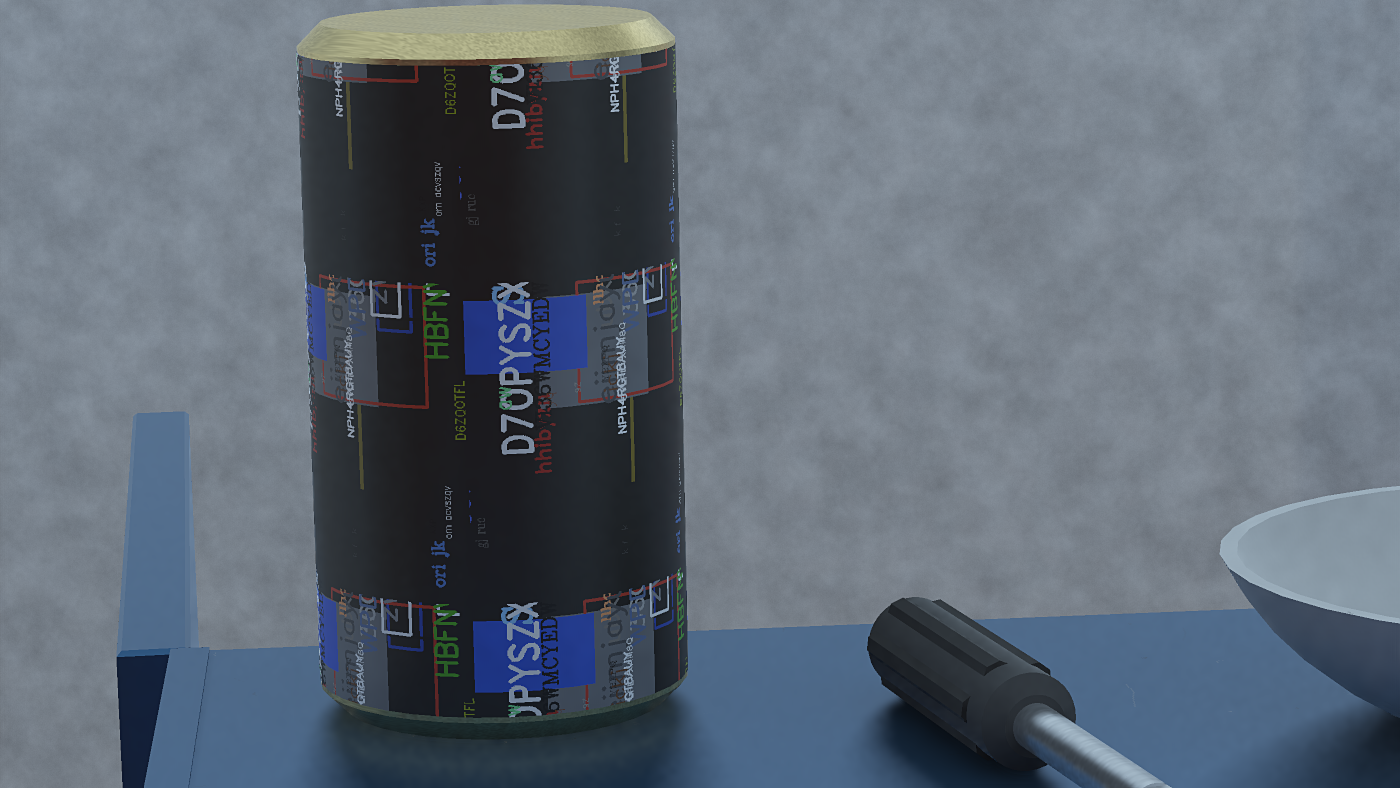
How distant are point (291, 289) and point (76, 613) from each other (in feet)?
1.548

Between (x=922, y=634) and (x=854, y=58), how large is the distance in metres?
3.557

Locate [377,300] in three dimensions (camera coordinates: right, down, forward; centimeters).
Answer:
(-5.5, -1.6, 65.5)

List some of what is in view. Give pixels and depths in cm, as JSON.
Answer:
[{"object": "screwdriver", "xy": [990, 695], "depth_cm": 63.5}]

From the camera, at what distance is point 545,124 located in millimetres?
646

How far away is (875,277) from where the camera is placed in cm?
424.1

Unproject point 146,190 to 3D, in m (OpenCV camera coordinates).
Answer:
(-0.627, -0.231, 4.378)

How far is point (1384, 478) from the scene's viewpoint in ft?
13.709

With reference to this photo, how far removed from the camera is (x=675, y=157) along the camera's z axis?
67.3 centimetres

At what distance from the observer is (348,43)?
0.653 m

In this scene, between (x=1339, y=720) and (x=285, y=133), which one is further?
(x=285, y=133)

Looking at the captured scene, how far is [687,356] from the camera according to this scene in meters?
4.297

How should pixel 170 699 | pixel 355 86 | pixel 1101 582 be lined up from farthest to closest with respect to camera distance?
pixel 1101 582 → pixel 170 699 → pixel 355 86

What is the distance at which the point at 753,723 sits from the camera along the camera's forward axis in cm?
67.4

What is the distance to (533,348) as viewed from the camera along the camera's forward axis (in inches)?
25.66

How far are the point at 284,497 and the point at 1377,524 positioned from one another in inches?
147.60

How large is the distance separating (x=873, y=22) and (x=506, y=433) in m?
3.568

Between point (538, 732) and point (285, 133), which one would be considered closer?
point (538, 732)
